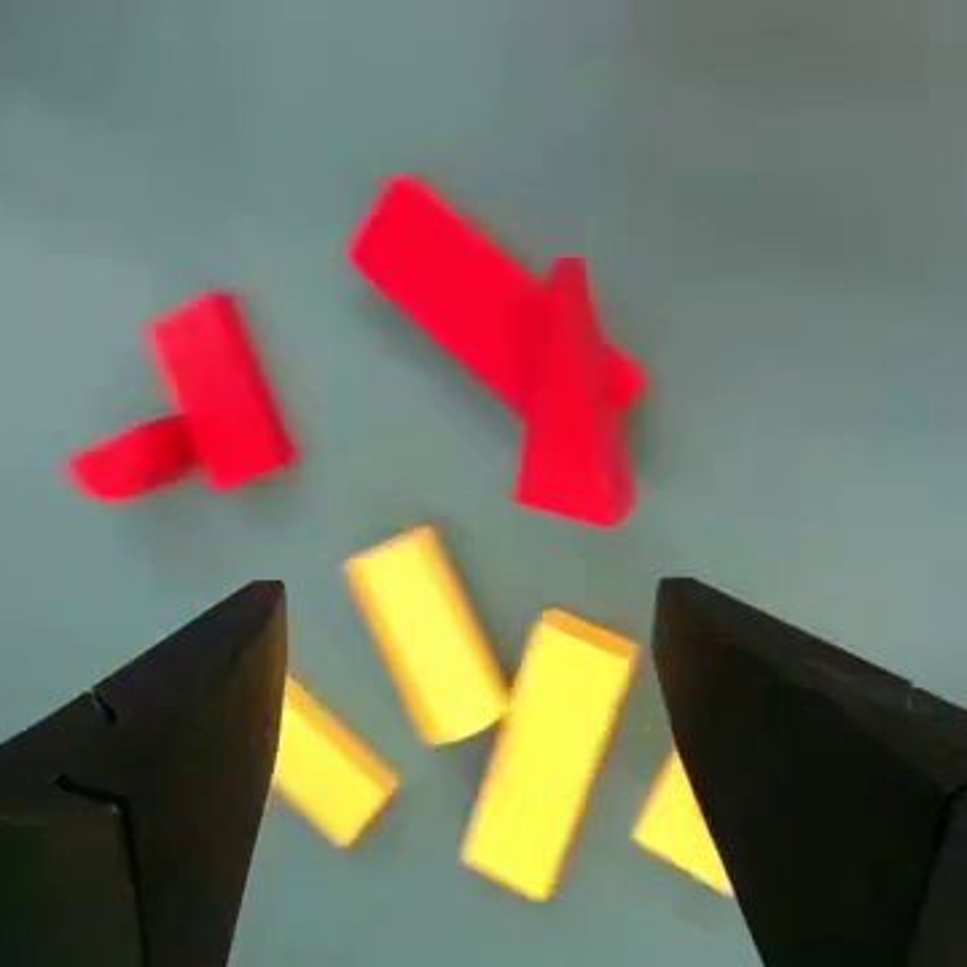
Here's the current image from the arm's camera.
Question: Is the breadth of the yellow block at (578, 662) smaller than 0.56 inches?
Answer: Nope.

